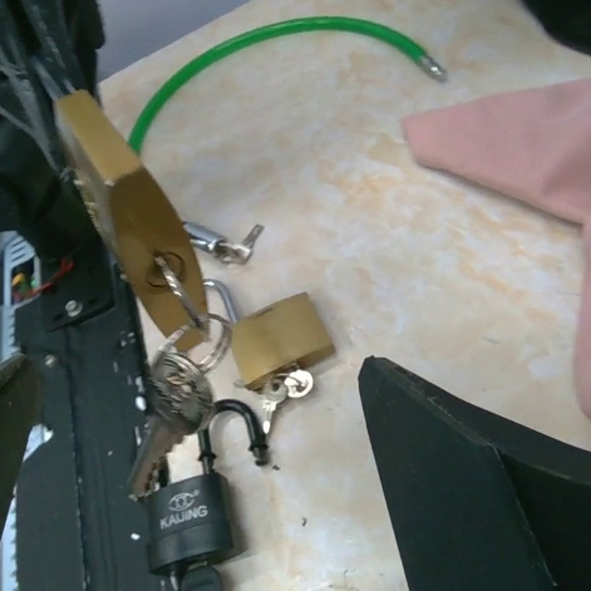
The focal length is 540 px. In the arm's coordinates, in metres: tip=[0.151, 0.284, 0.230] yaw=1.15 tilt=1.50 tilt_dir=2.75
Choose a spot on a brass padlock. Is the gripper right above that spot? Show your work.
Brass padlock: pixel (281, 339)
Spot straight below the gripper: (337, 535)
Gap right in the image ≈ -0.019 m
Gap up in the image ≈ 0.123 m
Image right, in the arm's axes = (cos(yaw), sin(yaw)) = (cos(1.15), sin(1.15)) = (0.408, 0.913)
Image up, in the arm's axes = (-sin(yaw), cos(yaw)) = (-0.913, 0.408)
Move = gap right × image right + gap up × image up = -0.019 × (0.408, 0.913) + 0.123 × (-0.913, 0.408) = (-0.120, 0.033) m
Goal = tip + move = (0.151, 0.284) + (-0.120, 0.033) = (0.031, 0.317) m
Length of the move = √((-0.120)² + 0.033²) = 0.124 m
Lined up (within 0.02 m)? 0.124 ≥ 0.02, so no
